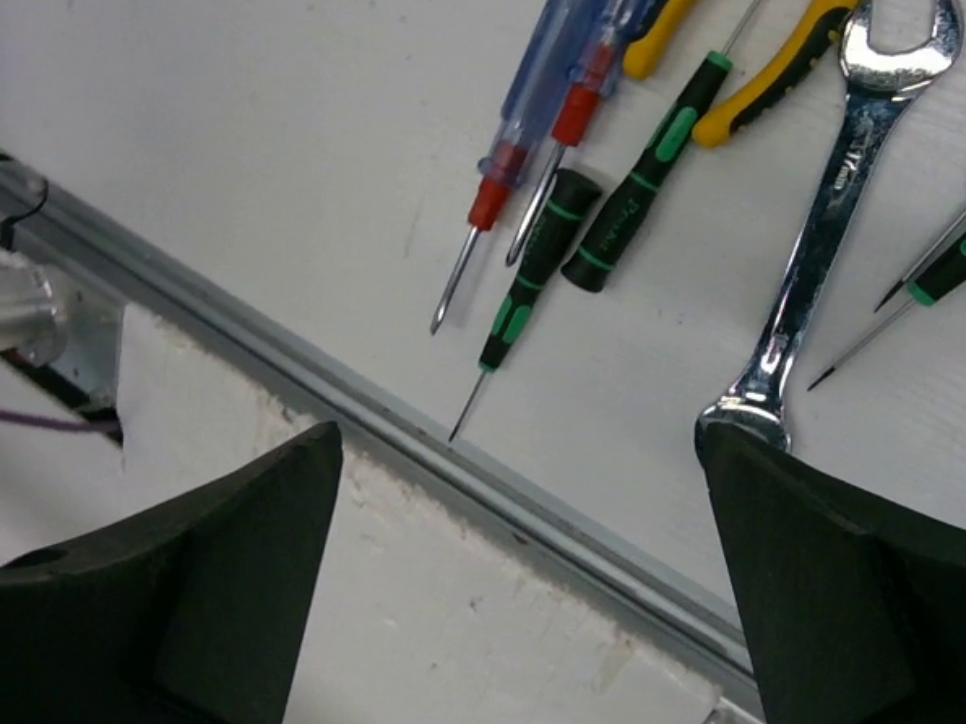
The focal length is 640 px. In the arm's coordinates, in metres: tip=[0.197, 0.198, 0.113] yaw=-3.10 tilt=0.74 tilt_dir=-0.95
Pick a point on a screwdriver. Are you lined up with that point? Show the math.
Screwdriver: at (539, 88)
Where the gripper would land if lowered vertically: (661, 328)
Error right in the picture ≈ -0.046 m
Error up in the picture ≈ 0.093 m
Picture right, in the arm's axes = (cos(yaw), sin(yaw)) = (cos(-3.10), sin(-3.10)) = (-0.999, -0.042)
Picture up, in the arm's axes = (-sin(yaw), cos(yaw)) = (0.042, -0.999)
Move = error right × picture right + error up × picture up = -0.046 × (-0.999, -0.042) + 0.093 × (0.042, -0.999) = (0.050, -0.091) m
Goal = tip + move = (0.197, 0.198) + (0.050, -0.091) = (0.247, 0.107) m
Length of the move = √(0.050² + (-0.091)²) = 0.104 m
Lined up (within 0.02 m)? 0.104 ≥ 0.02, so no
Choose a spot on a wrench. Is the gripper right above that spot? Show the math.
Wrench: at (885, 83)
Where the gripper would land if lowered vertically: (661, 328)
Error right in the picture ≈ 0.072 m
Error up in the picture ≈ 0.088 m
Picture right, in the arm's axes = (cos(yaw), sin(yaw)) = (cos(-3.10), sin(-3.10)) = (-0.999, -0.042)
Picture up, in the arm's axes = (-sin(yaw), cos(yaw)) = (0.042, -0.999)
Move = error right × picture right + error up × picture up = 0.072 × (-0.999, -0.042) + 0.088 × (0.042, -0.999) = (-0.068, -0.091) m
Goal = tip + move = (0.197, 0.198) + (-0.068, -0.091) = (0.129, 0.107) m
Length of the move = √((-0.068)² + (-0.091)²) = 0.114 m
Lined up (within 0.02 m)? 0.114 ≥ 0.02, so no
